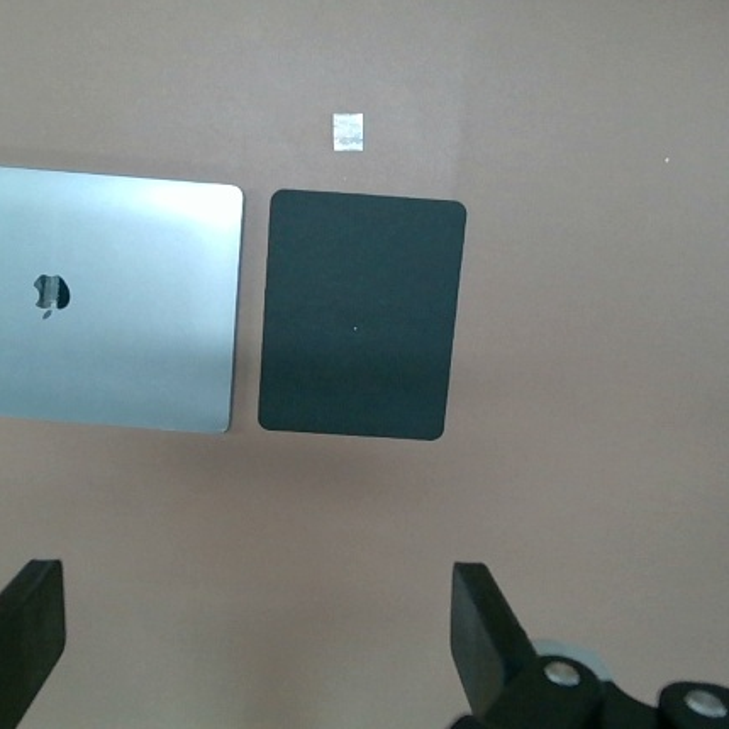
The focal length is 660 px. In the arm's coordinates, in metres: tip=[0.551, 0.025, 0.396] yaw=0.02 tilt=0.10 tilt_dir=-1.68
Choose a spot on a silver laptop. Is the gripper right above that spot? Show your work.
Silver laptop: at (44, 295)
Spot straight below the gripper: (294, 313)
Error right in the picture ≈ -0.208 m
Error up in the picture ≈ 0.021 m
Picture right, in the arm's axes = (cos(yaw), sin(yaw)) = (cos(0.02), sin(0.02)) = (1.000, 0.020)
Picture up, in the arm's axes = (-sin(yaw), cos(yaw)) = (-0.020, 1.000)
Move = error right * picture right + error up * picture up = -0.208 * (1.000, 0.020) + 0.021 * (-0.020, 1.000) = (-0.208, 0.017) m
New position = tip + move = (0.551, 0.025) + (-0.208, 0.017) = (0.343, 0.042) m
Distance to move = sqrt((-0.208)^2 + 0.017^2) = 0.209 m
Lined up (within 0.02 m)? 0.209 >= 0.02, so no
